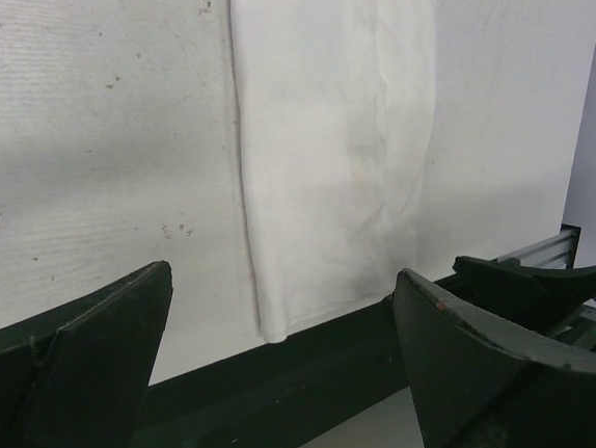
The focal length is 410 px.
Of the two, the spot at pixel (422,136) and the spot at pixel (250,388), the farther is the spot at pixel (422,136).
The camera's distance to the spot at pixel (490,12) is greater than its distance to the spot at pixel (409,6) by 0.08 meters.
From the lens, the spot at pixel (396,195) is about 0.42 meters away.
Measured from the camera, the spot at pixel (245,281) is 0.33 meters away.
